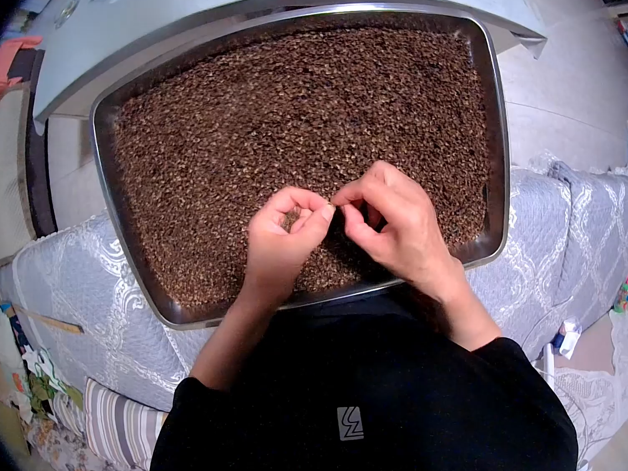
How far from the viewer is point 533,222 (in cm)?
42.4

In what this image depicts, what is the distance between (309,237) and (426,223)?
0.342 ft

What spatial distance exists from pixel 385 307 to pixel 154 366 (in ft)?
1.917

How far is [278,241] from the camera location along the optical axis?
0.777 ft

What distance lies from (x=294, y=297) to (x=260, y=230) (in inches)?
6.17

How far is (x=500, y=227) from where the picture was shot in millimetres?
328

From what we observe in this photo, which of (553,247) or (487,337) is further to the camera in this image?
(553,247)

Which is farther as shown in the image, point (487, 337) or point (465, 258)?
point (465, 258)

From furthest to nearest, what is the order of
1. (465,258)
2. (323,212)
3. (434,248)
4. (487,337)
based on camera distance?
(465,258) > (487,337) > (323,212) > (434,248)

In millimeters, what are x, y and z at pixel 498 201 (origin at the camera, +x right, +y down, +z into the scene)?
(284, -55, 320)

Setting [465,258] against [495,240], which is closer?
[495,240]

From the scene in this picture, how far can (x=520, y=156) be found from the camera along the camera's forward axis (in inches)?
29.63

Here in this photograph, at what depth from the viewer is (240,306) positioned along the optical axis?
0.256 meters

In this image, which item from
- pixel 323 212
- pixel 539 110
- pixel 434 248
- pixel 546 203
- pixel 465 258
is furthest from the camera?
pixel 539 110

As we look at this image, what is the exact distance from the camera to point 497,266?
458mm

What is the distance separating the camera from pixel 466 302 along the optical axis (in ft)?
0.777

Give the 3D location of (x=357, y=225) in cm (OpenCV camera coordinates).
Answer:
(4.1, -1.0, 24.2)

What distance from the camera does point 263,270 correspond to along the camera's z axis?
0.780 ft

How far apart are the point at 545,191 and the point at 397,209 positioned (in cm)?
53.5

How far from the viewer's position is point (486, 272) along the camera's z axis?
0.465 meters

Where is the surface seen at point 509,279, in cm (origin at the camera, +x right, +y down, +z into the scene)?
(45.1, 10.3, 46.3)

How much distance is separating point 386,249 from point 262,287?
12.2 centimetres

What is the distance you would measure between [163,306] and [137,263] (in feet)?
0.273
